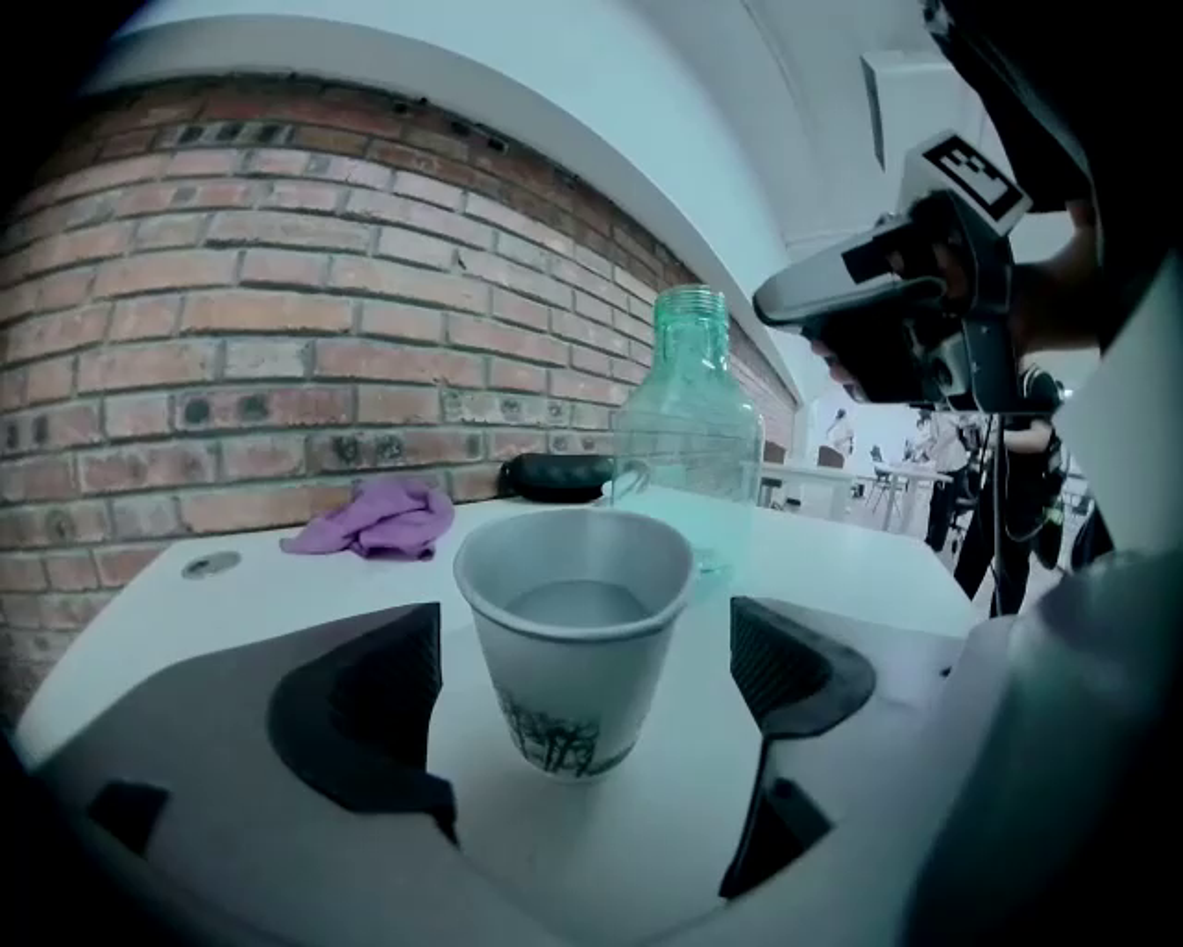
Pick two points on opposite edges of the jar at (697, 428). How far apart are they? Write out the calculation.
Actual span ≈ 11.5 cm
Edges: (612, 426), (762, 430)
Span in pixels = sqrt((762 - 612)^2 + (430 - 426)^2) = 150 px
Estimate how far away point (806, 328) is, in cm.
13.6
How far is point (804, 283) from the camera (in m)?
0.109
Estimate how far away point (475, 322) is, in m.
0.382
